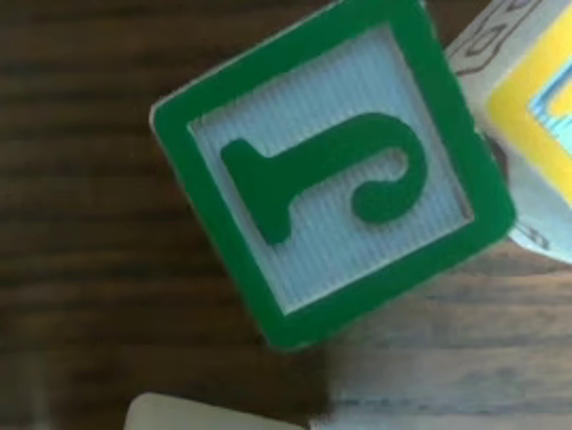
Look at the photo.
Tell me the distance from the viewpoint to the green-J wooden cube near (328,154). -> 7.1 centimetres.
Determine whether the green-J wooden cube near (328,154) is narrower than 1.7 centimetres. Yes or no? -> No.
